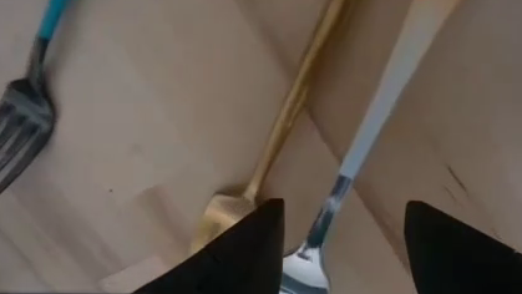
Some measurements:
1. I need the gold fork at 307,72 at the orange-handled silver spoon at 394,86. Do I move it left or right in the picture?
right
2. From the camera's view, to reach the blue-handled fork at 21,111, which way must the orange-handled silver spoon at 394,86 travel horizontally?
left
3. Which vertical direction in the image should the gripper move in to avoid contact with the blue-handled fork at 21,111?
down
